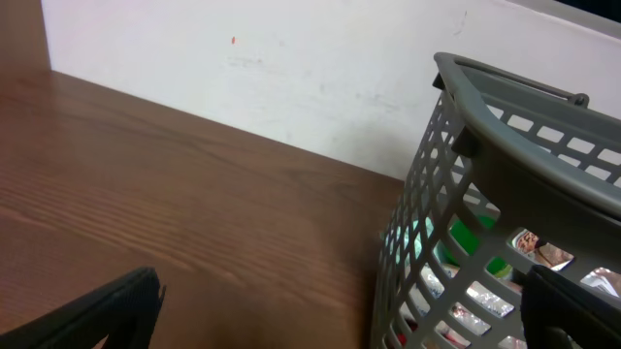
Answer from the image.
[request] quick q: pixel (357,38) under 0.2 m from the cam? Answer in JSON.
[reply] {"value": false}
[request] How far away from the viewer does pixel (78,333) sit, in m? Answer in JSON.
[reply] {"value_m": 0.063}
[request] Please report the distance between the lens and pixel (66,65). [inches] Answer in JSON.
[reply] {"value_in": 24.4}
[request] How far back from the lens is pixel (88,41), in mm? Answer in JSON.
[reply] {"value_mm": 588}
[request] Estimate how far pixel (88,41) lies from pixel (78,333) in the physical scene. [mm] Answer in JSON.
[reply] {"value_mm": 705}
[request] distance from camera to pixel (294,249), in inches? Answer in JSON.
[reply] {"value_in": 16.8}
